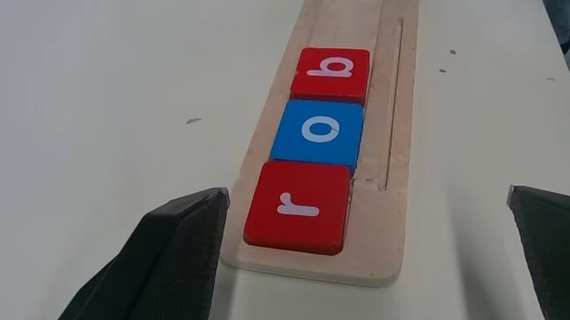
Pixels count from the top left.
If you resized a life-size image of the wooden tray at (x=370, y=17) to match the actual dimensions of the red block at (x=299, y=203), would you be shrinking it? yes
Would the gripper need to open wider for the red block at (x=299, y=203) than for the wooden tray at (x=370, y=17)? no
